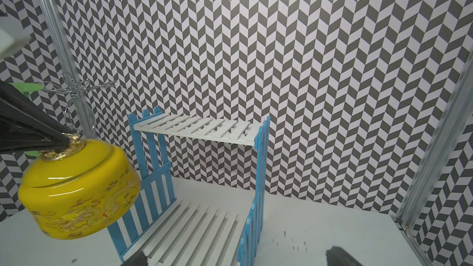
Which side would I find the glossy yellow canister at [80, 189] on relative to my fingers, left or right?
That's left.

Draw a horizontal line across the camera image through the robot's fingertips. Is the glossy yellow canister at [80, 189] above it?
Yes.

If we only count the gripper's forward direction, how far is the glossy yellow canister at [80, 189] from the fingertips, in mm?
Approx. 121 mm.

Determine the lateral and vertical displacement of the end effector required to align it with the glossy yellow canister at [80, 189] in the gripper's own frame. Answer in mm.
It's 188 mm left and 55 mm down in the gripper's frame.

